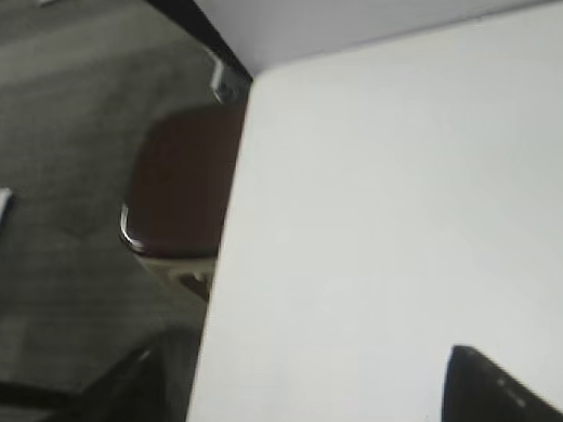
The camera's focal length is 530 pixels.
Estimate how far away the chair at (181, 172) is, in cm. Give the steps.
True size ≈ 29.1 cm
Opposite edges: (161, 272), (194, 109)
Apparent size = √((194 − 161)² + (272 − 109)²) = 166 px
Depth = focal length × true size / apparent size = 530 × 29.1 / 166 = 92.9 cm
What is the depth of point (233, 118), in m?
0.89
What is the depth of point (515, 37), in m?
0.46
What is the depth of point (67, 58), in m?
2.07
